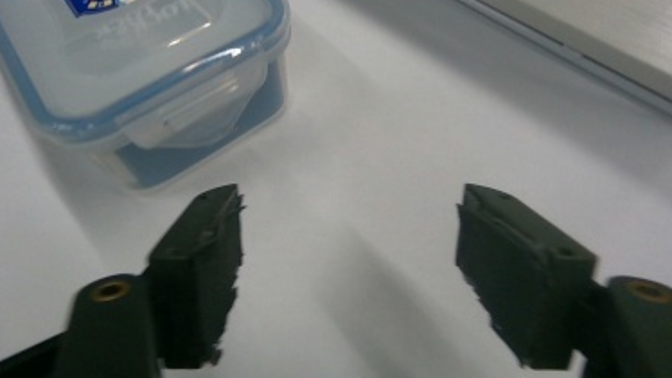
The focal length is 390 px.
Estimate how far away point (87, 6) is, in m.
0.136
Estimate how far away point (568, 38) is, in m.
0.177
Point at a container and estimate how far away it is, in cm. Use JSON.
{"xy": [130, 67], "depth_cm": 12.2}
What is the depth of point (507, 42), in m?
0.193
